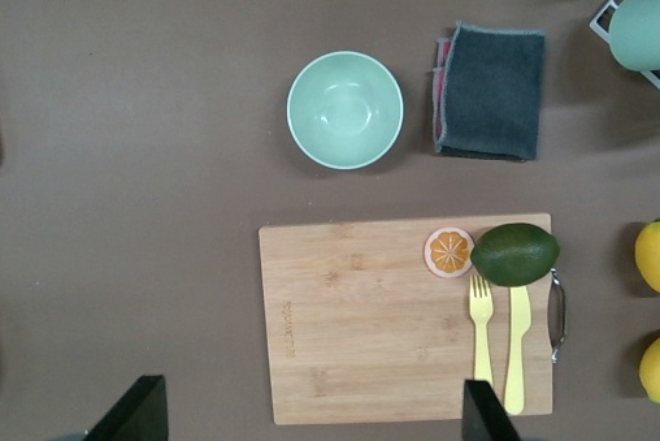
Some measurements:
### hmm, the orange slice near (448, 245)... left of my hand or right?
Right

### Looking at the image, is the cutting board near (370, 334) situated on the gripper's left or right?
Right

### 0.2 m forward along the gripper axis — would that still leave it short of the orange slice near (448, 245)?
Yes

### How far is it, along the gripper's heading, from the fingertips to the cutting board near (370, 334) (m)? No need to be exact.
0.41 m

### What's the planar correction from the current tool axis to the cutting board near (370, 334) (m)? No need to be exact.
0.04 m right, then 0.13 m down

